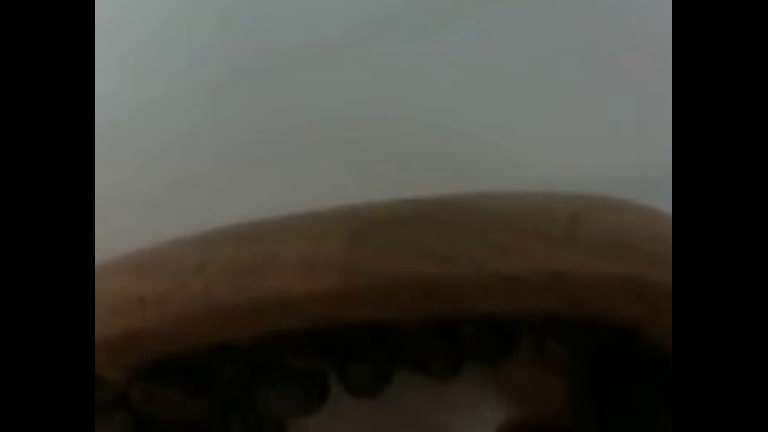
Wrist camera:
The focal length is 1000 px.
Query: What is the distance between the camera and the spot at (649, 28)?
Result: It's 12.6cm away.
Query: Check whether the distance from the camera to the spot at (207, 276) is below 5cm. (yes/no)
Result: No
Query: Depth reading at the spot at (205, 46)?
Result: It's roughly 12.7cm from the lens.
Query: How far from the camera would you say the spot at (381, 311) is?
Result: The camera is 11.4cm from the spot at (381, 311).
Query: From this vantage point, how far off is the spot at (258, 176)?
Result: Somewhere near 13.2cm.
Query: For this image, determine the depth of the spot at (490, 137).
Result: Around 13.0cm.
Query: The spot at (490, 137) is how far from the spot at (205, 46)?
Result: Looks like 3.8cm.
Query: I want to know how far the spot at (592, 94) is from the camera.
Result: Estimated at 12.8cm.
